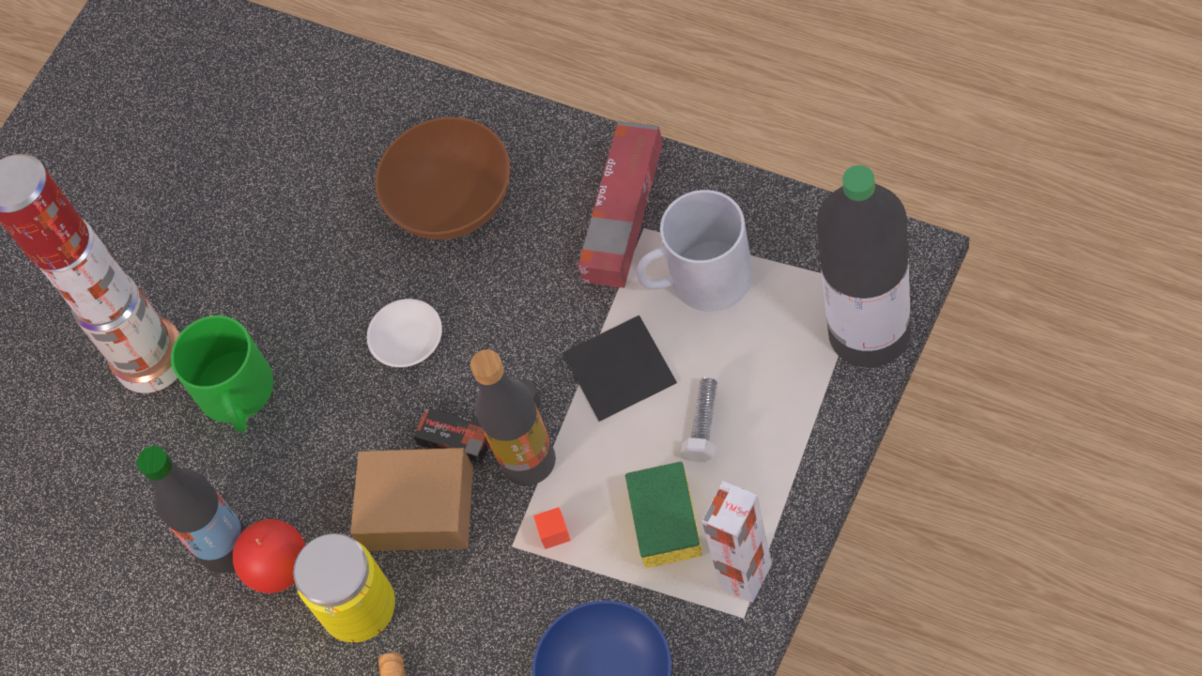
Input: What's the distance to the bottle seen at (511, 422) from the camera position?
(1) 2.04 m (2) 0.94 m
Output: (1) 2.04 m
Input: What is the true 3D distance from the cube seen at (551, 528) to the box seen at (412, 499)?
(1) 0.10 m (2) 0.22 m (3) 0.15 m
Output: (3) 0.15 m
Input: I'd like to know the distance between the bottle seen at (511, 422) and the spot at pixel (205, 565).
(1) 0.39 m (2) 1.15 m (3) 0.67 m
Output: (1) 0.39 m
